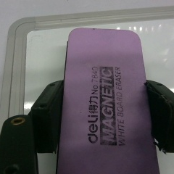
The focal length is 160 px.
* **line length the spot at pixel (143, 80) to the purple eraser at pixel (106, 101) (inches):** 1.0
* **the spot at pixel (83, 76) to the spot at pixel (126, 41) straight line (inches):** 1.5
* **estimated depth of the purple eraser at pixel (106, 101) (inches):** 3.3
